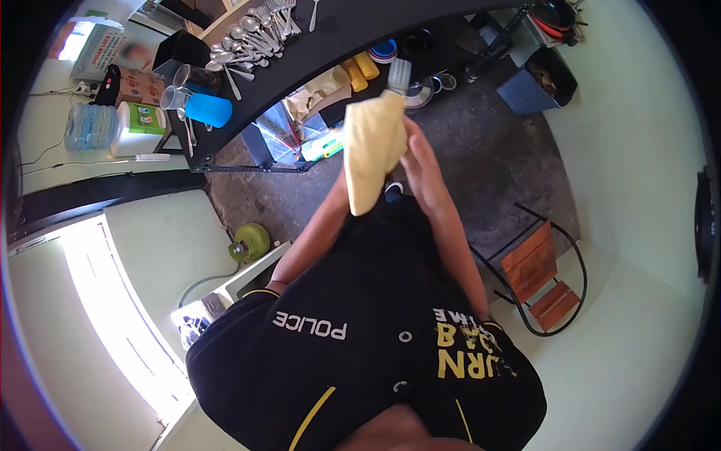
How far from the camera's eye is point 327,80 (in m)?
0.74

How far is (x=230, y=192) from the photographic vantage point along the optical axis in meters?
1.61

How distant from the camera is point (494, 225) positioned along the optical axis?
4.767 feet

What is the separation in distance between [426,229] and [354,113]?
10.68 inches

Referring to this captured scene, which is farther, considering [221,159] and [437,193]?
[221,159]

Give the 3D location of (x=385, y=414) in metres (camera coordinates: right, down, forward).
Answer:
(0.018, 0.145, 0.131)

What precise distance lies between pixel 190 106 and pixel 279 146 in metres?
0.54

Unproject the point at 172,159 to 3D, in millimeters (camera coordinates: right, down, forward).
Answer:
(-1224, -418, 1079)

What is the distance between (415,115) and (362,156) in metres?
1.26

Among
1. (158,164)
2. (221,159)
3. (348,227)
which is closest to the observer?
(348,227)

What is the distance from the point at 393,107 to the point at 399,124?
2.8 cm

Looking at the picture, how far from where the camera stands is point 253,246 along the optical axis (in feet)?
4.57

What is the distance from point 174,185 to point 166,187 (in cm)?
7.2

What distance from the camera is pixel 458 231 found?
36.2cm

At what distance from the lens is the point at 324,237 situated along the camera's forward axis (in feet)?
1.25

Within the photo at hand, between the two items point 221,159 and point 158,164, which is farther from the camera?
point 221,159

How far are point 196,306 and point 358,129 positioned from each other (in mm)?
1013

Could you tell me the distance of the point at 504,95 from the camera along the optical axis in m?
1.28

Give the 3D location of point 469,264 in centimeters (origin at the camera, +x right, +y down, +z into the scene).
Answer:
(19.2, 7.1, 37.5)

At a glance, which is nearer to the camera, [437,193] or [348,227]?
[437,193]

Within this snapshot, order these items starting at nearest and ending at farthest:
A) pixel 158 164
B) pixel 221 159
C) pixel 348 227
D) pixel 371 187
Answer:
1. pixel 371 187
2. pixel 348 227
3. pixel 158 164
4. pixel 221 159

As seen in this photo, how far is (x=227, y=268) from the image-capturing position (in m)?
1.28

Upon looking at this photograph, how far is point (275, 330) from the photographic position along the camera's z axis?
8.14 inches
